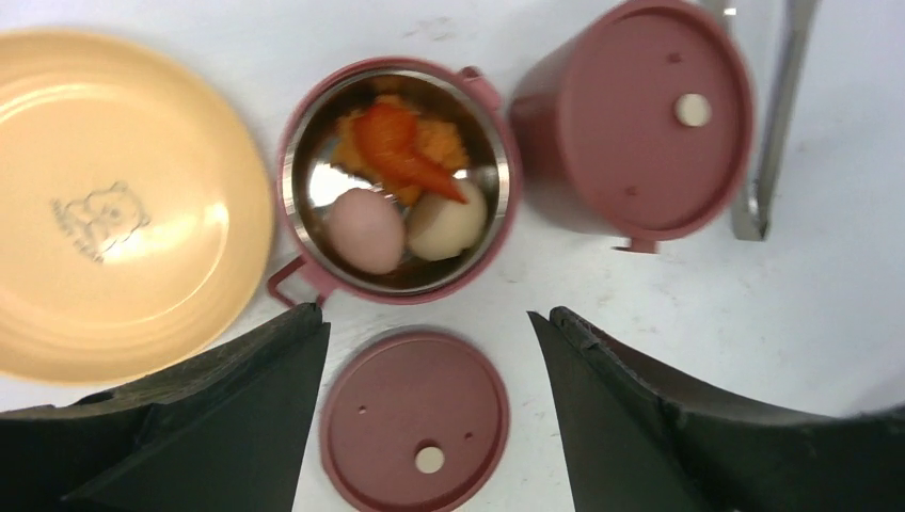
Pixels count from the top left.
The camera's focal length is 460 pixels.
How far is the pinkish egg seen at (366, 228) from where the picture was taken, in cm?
The pinkish egg seen at (366, 228) sits about 28.7 cm away.

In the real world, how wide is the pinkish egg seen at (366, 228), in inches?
roughly 2.0 in

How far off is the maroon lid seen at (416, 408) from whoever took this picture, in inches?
13.8 in.

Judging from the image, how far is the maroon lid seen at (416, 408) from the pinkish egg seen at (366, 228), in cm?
Estimated: 14.8 cm.

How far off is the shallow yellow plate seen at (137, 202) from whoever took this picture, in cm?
28.4 cm.

